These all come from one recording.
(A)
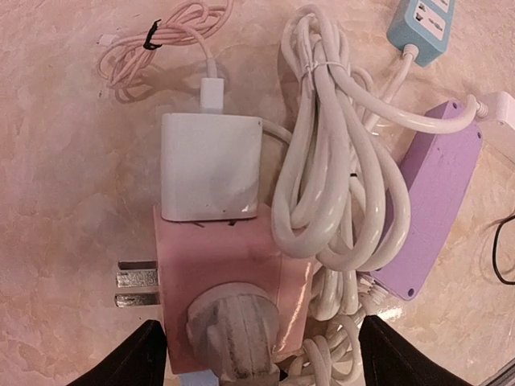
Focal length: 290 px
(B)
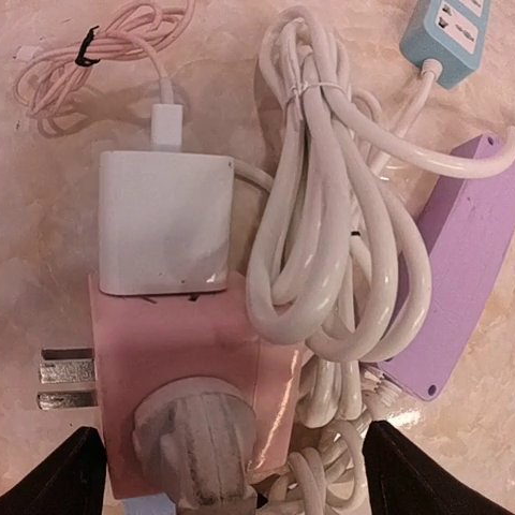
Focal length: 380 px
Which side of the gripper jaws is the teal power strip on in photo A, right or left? right
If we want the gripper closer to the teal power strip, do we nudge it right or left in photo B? right
